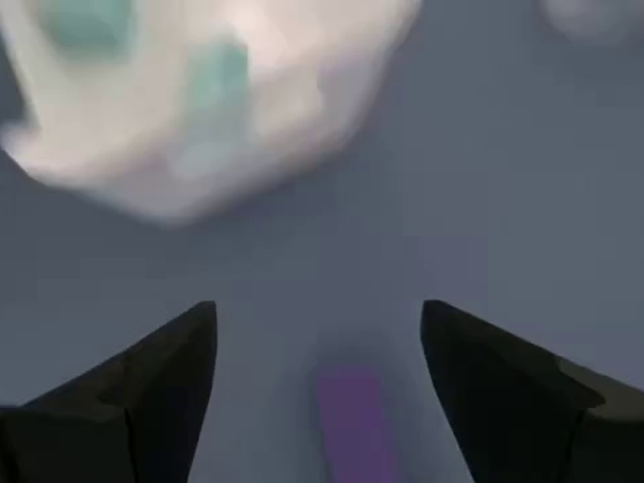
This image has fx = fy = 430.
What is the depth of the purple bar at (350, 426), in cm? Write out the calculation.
Actual size ≈ 2.4 cm
Opposite edges: (322, 431), (387, 421)
Size in pixels = sqrt((387 - 322)^2 + (431 - 421)^2) = 66 px
Distance = focal length * actual size / size in pixels = 430 * 2.4 / 66 = 15.6 cm
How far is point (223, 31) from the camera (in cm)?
21.3
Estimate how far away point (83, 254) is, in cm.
19.6
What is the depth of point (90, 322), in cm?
18.8
